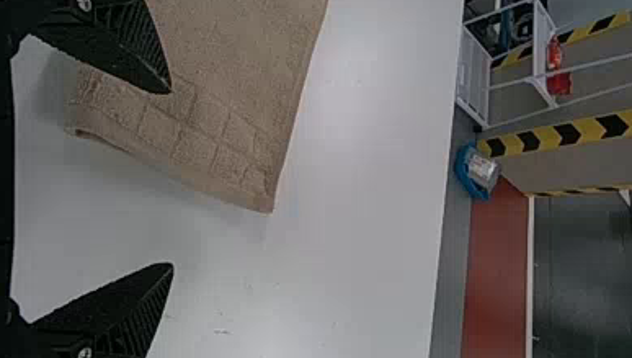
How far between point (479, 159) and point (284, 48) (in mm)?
2016

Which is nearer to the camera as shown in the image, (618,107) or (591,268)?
(618,107)

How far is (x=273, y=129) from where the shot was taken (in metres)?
0.306

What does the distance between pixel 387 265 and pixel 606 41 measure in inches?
92.86

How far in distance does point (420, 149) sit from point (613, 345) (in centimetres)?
464.4

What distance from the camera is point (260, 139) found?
0.976ft

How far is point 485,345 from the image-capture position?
82.39 inches

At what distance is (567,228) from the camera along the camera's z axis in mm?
3293

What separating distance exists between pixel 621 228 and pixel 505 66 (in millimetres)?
3745

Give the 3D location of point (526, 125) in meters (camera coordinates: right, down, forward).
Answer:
(1.255, -0.322, 2.115)

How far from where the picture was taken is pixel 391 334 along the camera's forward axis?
1.255ft

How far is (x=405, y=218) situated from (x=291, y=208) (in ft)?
0.546

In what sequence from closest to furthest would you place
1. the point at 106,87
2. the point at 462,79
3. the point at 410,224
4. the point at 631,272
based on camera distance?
the point at 106,87 < the point at 410,224 < the point at 462,79 < the point at 631,272

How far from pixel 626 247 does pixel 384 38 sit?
19.194 feet

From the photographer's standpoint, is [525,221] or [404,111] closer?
[404,111]

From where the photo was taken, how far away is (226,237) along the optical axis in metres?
0.276

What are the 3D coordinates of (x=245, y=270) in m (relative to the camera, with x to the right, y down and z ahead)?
(-0.056, 0.073, 0.283)

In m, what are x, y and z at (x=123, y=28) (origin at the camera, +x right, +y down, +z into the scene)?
(-0.074, -0.058, 0.134)

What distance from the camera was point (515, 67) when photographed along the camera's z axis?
232.5 centimetres

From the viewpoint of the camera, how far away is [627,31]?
6.240ft

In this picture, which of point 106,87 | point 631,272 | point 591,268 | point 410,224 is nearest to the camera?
point 106,87

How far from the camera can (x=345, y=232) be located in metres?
0.358

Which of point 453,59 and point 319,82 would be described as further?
point 453,59
